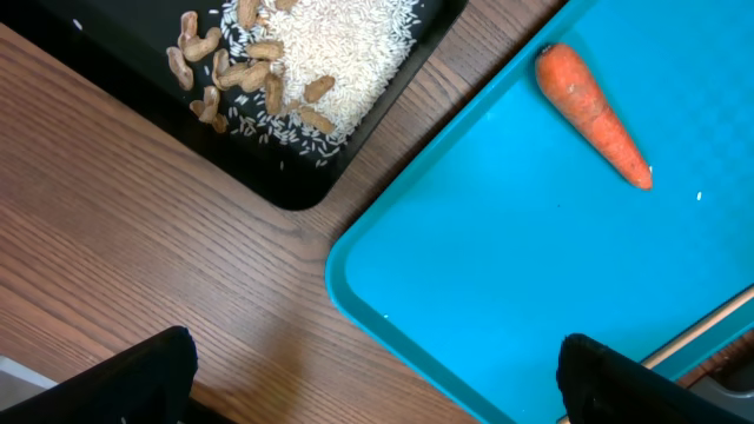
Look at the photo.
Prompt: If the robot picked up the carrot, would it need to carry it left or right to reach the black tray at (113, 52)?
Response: Left

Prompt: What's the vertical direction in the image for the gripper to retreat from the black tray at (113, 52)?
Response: Down

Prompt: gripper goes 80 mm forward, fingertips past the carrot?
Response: No

